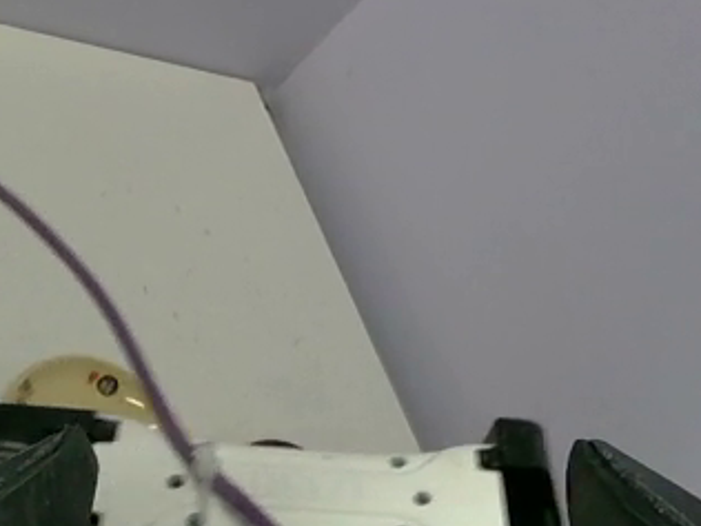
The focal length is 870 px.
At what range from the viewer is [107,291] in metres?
0.776

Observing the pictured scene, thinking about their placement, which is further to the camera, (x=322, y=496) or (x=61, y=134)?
(x=61, y=134)

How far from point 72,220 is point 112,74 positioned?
0.730ft

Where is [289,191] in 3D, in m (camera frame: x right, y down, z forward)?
(-0.073, -0.083, 1.057)

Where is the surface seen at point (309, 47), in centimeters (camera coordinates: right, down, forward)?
(-5.1, -26.9, 112.7)

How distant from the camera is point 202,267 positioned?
2.878 feet

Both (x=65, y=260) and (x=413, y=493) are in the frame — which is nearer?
(x=413, y=493)

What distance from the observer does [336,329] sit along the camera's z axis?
974 millimetres

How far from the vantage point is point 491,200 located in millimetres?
971

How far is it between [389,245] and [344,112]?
0.179 meters

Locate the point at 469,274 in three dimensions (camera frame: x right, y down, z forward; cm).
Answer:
(13.4, 1.4, 98.5)

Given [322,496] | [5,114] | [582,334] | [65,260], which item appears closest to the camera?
[322,496]

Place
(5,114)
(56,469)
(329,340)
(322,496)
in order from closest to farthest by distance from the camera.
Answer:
(56,469), (322,496), (5,114), (329,340)

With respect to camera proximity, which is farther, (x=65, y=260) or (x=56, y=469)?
(x=65, y=260)

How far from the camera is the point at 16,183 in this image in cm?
77.3

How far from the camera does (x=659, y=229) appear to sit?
85.3 centimetres

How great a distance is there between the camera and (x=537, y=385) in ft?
3.050

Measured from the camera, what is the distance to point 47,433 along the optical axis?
364mm

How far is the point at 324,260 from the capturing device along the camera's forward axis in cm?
103.1

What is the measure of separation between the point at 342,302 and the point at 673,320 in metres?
0.367

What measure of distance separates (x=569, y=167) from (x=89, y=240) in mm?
485

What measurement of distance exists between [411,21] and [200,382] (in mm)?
508

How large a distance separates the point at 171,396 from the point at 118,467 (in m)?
0.408
